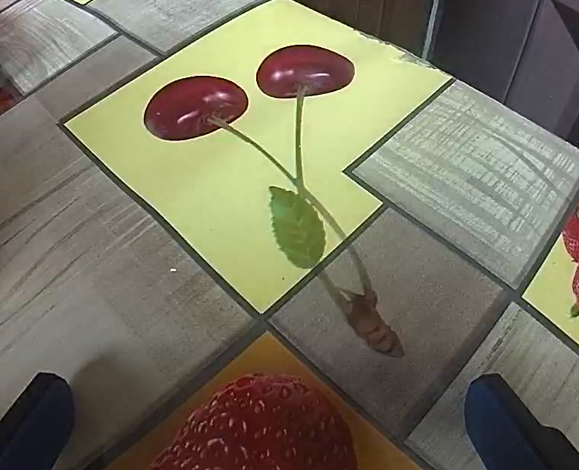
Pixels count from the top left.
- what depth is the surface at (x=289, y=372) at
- Close to 10.8 centimetres.
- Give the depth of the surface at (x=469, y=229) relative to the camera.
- Roughly 12.9 centimetres from the viewpoint.
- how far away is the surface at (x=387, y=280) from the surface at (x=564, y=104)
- approx 36.3 centimetres
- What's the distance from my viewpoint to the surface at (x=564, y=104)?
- It's roughly 36.8 centimetres from the lens.
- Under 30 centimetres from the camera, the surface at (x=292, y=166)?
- Yes
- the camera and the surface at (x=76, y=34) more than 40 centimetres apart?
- No
